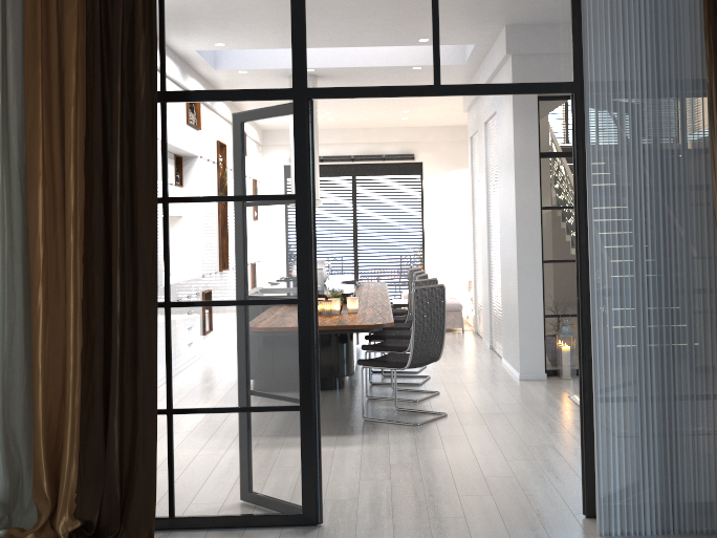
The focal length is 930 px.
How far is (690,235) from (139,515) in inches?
110

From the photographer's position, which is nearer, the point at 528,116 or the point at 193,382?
the point at 193,382

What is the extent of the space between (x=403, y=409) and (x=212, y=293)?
3222 mm

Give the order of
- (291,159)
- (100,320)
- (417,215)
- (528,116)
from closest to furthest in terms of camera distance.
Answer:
(100,320) < (291,159) < (528,116) < (417,215)

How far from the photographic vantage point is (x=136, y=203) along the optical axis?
13.9ft

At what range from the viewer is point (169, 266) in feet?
15.1

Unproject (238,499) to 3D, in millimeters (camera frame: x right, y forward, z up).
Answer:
(-586, 4650, -1126)

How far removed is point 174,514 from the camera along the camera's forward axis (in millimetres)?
4657

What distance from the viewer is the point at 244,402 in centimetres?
463

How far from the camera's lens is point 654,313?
14.2ft

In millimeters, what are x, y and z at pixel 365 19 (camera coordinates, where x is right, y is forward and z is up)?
(33, 4542, 1235)

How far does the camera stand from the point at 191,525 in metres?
4.65

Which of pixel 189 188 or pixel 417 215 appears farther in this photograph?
pixel 417 215

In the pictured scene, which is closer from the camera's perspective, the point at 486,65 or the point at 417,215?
the point at 486,65

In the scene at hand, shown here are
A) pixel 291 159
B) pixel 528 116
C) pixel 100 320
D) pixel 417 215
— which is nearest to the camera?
pixel 100 320

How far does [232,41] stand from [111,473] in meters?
2.11

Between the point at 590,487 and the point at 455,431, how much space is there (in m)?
2.11

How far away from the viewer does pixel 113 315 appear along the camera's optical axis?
4.24 meters

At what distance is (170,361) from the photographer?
4.62 m

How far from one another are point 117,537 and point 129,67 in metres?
2.11

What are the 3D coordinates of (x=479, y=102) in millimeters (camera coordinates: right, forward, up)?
(1506, 11419, 2072)

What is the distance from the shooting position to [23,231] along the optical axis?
14.2ft

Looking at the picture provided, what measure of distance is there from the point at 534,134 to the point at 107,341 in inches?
214
